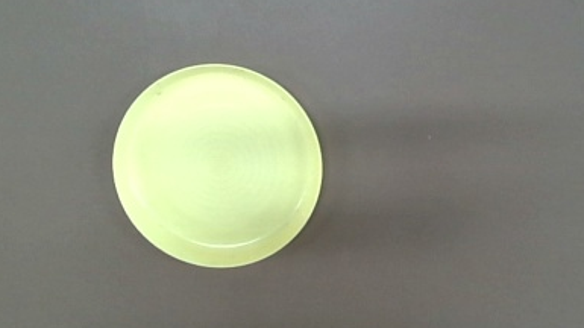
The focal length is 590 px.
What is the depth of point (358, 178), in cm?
53.8
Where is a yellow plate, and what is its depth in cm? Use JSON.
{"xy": [217, 148], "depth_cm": 53.1}
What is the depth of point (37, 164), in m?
0.533
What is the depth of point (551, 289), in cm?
55.9
